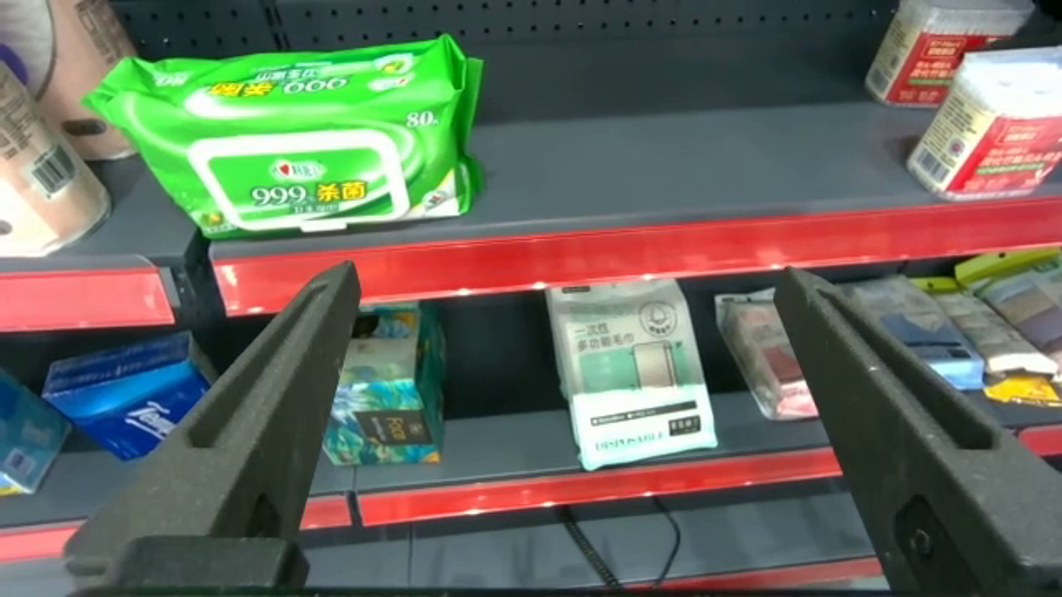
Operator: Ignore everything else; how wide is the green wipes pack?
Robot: 10.8 cm.
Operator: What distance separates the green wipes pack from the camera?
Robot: 30.0 cm.
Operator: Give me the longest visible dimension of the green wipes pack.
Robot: 19.1 cm.
